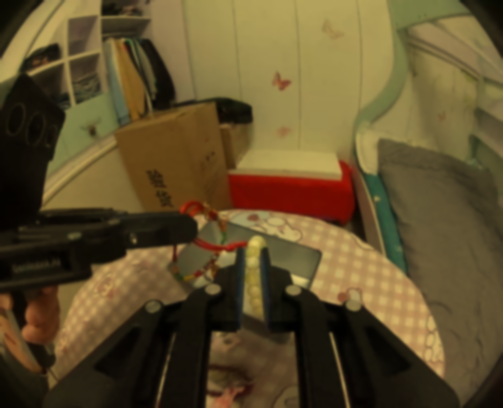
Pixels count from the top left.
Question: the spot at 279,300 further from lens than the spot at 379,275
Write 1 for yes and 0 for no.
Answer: 0

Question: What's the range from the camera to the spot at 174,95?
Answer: 112 cm

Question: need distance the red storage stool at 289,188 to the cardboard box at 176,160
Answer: 64 cm

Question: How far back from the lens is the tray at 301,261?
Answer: 21 cm

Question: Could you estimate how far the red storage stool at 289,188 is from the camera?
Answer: 109 cm

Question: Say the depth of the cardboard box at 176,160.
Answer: 74 cm

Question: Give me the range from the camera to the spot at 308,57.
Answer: 88 cm

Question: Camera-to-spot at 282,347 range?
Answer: 17 cm

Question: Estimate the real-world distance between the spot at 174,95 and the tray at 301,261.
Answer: 135 cm

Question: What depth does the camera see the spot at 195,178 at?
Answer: 79 cm

